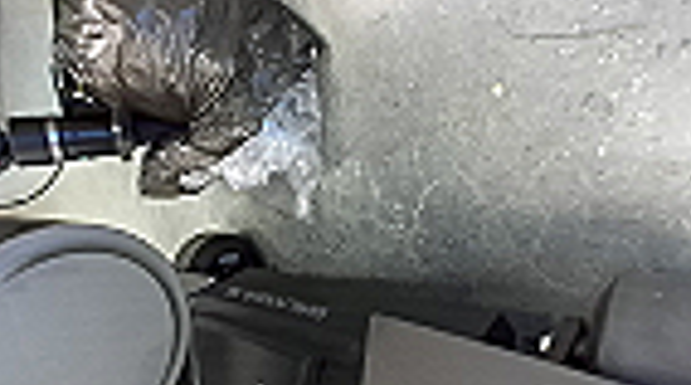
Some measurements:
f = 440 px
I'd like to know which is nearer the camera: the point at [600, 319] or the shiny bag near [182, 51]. The point at [600, 319]
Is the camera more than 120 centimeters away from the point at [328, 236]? No
